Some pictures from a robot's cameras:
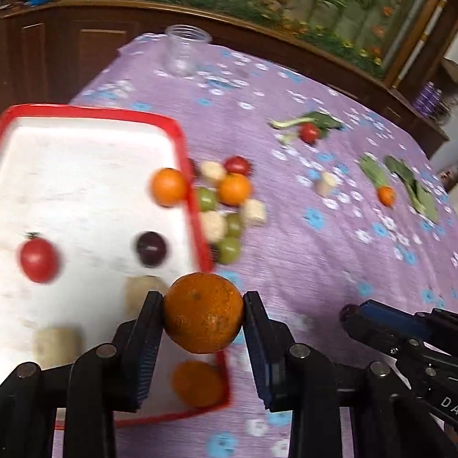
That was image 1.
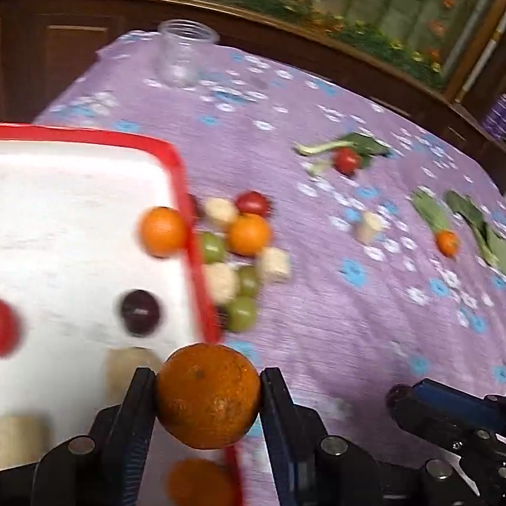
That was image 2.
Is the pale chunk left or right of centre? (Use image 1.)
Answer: Right
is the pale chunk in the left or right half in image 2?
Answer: Right
